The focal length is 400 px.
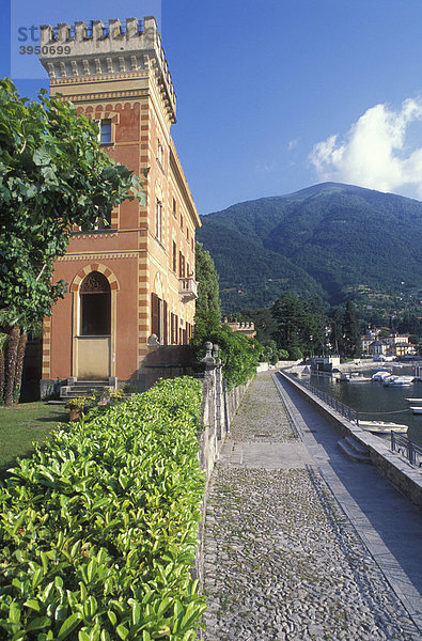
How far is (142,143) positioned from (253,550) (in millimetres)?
16201

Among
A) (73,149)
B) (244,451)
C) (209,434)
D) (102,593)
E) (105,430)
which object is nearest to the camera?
(102,593)

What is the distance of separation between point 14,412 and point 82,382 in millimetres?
3355

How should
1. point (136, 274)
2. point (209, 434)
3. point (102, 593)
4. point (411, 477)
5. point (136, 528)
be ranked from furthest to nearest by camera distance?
1. point (136, 274)
2. point (209, 434)
3. point (411, 477)
4. point (136, 528)
5. point (102, 593)

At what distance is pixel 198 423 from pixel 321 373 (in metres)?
69.4

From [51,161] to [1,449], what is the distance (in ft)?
20.2

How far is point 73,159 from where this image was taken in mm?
5375

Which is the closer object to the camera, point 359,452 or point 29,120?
point 29,120

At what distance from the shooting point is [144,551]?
238cm

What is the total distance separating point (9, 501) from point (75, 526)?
70 cm

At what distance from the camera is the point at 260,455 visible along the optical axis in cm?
1098

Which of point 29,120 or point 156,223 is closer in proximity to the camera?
point 29,120

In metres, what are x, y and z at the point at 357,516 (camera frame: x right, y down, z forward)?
(2.46, 3.30, 6.66)

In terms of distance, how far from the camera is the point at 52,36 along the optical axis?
17.3 metres

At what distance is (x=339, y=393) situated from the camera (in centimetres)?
5016

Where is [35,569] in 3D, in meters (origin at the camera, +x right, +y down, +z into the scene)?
(-0.86, 1.22, 1.94)

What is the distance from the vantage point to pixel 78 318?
55.4 ft

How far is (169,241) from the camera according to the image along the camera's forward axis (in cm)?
2180

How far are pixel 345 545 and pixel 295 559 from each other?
881 mm

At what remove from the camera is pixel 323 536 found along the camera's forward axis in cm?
589

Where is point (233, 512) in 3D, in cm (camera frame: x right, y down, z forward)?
(38, 329, 679)

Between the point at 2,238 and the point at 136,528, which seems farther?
the point at 2,238

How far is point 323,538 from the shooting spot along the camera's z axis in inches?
229
